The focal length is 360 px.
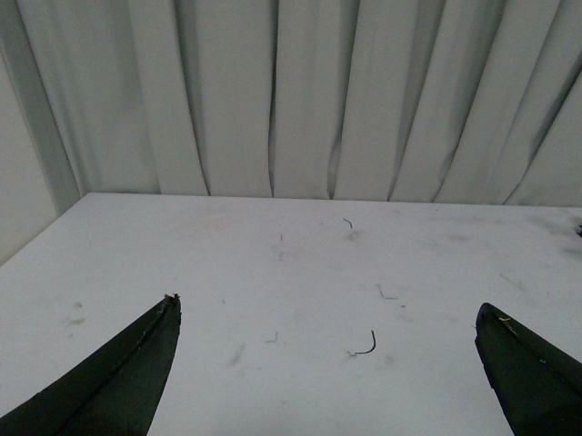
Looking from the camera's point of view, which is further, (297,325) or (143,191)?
(143,191)

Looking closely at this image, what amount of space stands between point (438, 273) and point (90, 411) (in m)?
0.527

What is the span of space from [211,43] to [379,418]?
1.739ft

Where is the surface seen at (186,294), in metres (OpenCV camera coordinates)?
(-0.137, 0.094, 0.472)

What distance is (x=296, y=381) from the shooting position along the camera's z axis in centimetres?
36.5

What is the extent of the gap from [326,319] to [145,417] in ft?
1.228

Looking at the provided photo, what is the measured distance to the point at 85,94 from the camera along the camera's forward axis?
0.579 metres

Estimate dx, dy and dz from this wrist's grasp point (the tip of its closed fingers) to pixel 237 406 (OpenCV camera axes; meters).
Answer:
(-0.060, 0.152, 0.239)

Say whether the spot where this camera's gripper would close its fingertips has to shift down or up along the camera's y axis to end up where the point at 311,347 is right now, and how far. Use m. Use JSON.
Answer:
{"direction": "down", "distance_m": 0.118}

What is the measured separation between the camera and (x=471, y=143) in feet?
2.002

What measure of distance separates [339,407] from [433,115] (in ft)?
1.535

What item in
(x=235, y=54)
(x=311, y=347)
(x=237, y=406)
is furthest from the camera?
(x=235, y=54)

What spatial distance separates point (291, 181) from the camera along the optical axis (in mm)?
684

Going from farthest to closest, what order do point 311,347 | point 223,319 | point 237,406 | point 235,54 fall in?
point 235,54 → point 223,319 → point 311,347 → point 237,406

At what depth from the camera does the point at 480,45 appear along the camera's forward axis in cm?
53.8

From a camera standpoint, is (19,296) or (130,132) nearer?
(19,296)

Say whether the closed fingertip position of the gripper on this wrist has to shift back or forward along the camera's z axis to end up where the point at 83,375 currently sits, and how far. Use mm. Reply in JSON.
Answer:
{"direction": "back", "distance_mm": 34}

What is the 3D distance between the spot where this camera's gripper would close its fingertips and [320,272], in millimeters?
422

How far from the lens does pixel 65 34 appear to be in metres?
0.525

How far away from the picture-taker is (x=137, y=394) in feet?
0.257

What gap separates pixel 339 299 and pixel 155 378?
1.326 feet

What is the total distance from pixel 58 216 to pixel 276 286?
420mm

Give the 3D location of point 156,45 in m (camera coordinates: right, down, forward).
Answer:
(-0.199, -0.262, 0.531)

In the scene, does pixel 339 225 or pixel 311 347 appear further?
pixel 339 225

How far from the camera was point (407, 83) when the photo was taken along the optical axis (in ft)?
1.850

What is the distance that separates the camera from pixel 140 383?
0.079m

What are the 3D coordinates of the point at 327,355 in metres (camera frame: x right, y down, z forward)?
(0.039, 0.145, 0.395)
